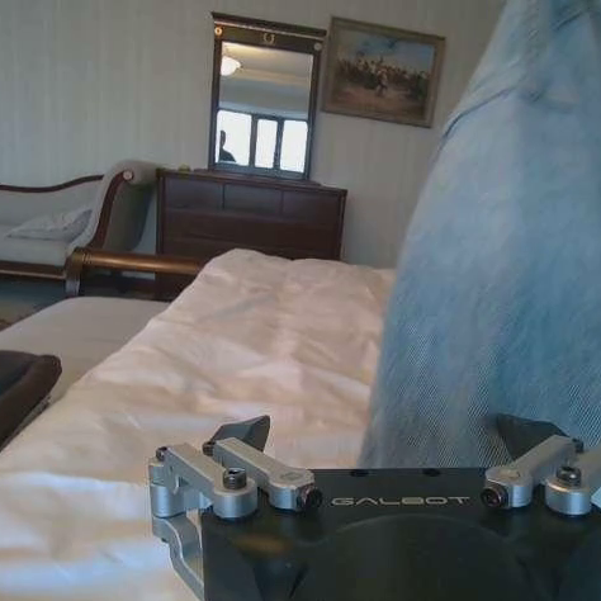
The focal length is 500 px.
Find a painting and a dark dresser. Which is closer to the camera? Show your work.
Painting: pixel (383, 70), depth ≈ 342.5 cm
Dark dresser: pixel (213, 214), depth ≈ 307.3 cm
Depths: 307.3 < 342.5
Closer: dark dresser
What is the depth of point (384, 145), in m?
3.56
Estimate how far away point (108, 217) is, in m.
2.77
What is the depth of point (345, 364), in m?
0.77
